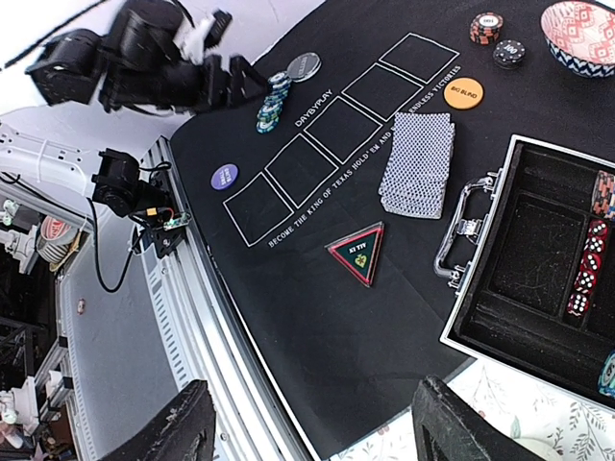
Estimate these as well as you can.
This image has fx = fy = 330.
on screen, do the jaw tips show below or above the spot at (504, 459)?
The jaw tips appear above the spot at (504, 459) in the shot.
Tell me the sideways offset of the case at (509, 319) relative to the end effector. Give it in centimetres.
Estimate: 17.1 cm right.
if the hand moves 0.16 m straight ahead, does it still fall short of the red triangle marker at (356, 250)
yes
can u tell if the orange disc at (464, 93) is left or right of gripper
Easy: right.
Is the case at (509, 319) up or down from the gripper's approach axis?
The gripper should go down.
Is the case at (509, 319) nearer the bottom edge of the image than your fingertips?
No.
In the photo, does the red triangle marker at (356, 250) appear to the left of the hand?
no
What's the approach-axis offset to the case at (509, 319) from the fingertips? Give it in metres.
0.119 m more.
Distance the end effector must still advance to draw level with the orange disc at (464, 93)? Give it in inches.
That'd be 12.2 in.
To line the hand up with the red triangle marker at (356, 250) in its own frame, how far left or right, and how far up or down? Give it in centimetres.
Shift 4.9 cm right and 7.8 cm down.
